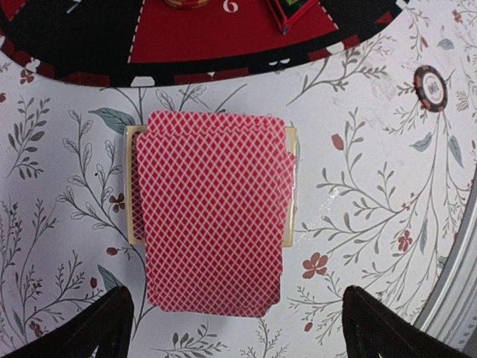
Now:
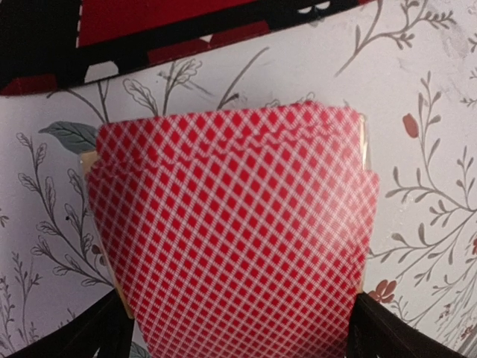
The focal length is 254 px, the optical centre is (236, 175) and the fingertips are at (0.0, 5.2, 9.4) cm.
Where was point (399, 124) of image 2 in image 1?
[328, 139]
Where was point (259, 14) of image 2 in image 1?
[244, 63]
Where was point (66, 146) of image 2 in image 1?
[108, 125]
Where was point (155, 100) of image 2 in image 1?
[174, 105]
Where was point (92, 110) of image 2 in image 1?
[131, 104]
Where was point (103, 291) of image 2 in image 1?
[109, 234]
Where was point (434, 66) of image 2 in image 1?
[361, 103]
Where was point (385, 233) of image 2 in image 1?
[316, 214]
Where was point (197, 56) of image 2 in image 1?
[204, 83]
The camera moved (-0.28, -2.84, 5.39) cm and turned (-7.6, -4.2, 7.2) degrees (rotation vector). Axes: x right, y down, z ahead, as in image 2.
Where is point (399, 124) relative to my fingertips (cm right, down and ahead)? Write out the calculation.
In image 1: (328, 139)
Lens distortion: too large to triangulate
Depth by eye ≈ 8.9 cm
Right of the camera ≈ 6.7 cm
Down from the camera ≈ -2.1 cm
From the fingertips = (right, down, depth) - fingertips = (6.7, -2.1, 8.9) - (0.0, 5.2, 9.4) = (6.7, -7.3, -0.5) cm
If I closed now, would that point be between the fingertips? no
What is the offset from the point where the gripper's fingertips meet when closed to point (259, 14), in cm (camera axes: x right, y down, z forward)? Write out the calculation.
In image 1: (244, 63)
Lens distortion: too large to triangulate
Depth by eye ≈ 8.0 cm
Right of the camera ≈ 0.8 cm
Down from the camera ≈ -5.8 cm
From the fingertips = (right, down, depth) - fingertips = (0.8, -5.8, 8.0) - (0.0, 5.2, 9.4) = (0.8, -11.0, -1.4) cm
If I closed now, would that point be between the fingertips? no
